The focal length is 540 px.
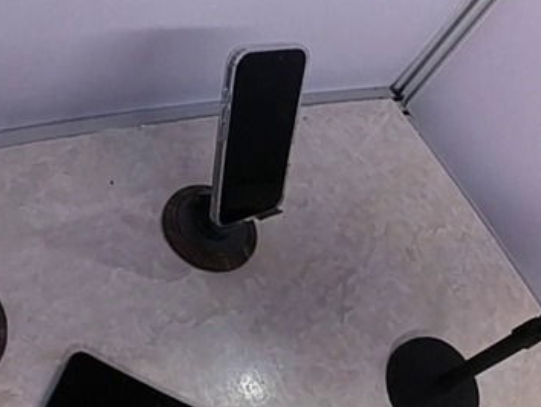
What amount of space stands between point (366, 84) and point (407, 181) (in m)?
0.184

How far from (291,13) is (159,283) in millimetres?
320

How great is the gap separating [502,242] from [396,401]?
1.362 ft

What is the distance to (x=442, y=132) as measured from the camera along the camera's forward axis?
84.2 centimetres

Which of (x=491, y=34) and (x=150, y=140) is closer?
(x=150, y=140)

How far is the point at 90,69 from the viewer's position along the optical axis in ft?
1.596

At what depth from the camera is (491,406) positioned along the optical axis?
20.82 inches

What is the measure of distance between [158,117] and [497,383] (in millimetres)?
483

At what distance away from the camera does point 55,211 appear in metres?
0.450

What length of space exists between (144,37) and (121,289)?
23.3 centimetres

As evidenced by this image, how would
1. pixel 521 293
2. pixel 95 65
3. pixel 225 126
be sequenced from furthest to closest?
pixel 521 293 > pixel 95 65 > pixel 225 126

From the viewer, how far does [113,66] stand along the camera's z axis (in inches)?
19.64

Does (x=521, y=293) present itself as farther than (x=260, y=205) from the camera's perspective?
Yes

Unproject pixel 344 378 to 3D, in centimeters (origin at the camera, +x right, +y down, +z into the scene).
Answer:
(6.6, 16.1, 47.7)

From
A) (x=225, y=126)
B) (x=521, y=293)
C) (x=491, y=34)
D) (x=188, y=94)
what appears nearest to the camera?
(x=225, y=126)

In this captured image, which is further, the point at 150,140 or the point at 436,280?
the point at 436,280

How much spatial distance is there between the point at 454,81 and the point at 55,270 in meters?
0.655

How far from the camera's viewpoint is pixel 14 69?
0.434m

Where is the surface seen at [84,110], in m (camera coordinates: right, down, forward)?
(-0.191, -0.094, 0.529)

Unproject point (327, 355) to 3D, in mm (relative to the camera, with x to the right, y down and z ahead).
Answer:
(52, 141, 486)

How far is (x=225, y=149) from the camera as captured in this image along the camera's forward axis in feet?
1.324

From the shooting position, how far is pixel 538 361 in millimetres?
607

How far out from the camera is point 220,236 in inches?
19.78
